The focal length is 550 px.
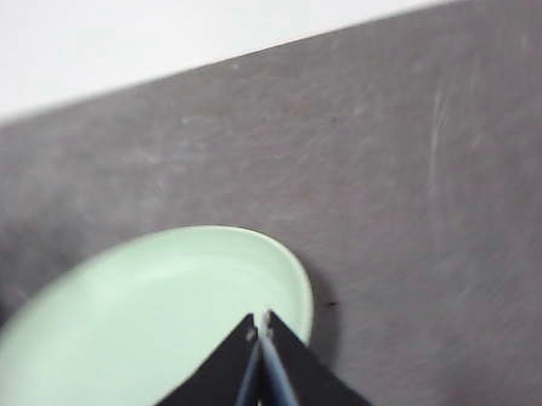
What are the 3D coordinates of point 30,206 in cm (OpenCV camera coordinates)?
(-24.4, 0.3, 55.6)

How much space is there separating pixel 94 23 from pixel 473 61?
50.9 centimetres

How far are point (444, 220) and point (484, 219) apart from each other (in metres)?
0.023

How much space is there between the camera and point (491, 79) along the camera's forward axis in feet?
1.592

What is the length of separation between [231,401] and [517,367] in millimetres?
199

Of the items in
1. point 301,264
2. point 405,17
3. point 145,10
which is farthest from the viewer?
point 145,10

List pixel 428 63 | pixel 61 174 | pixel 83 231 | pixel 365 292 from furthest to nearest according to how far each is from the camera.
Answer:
pixel 61 174 > pixel 428 63 > pixel 83 231 > pixel 365 292

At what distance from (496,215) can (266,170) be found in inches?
7.83

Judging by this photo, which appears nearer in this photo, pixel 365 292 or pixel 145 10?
pixel 365 292

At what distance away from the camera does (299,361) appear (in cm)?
10.2

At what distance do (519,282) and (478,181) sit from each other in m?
0.099

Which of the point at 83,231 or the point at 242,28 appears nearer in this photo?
the point at 83,231

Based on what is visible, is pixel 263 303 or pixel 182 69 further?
pixel 182 69

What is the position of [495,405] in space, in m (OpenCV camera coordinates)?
(0.095, 0.086, 0.232)

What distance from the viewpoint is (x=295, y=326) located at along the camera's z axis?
28.3 cm

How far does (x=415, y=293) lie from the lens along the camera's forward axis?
0.979 feet

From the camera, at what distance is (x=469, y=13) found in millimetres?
643

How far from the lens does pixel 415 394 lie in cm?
24.8

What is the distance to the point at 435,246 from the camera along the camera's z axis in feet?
1.070

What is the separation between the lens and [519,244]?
306mm

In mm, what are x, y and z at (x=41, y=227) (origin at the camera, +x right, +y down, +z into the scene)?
(-212, 23, 505)

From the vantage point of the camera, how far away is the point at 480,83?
48.5cm

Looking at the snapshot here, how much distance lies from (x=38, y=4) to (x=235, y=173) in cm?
46.3
